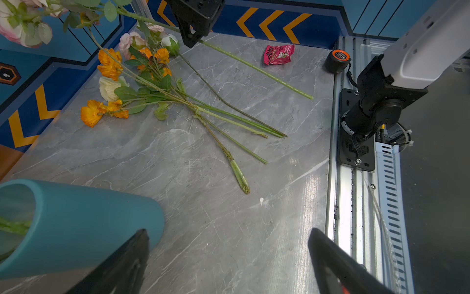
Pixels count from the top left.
Which way should the end effector shift to line up with the blue vase, left or right? left
How far away from the viewer does the blue vase sit, in cm? Round it. Digits only. 17
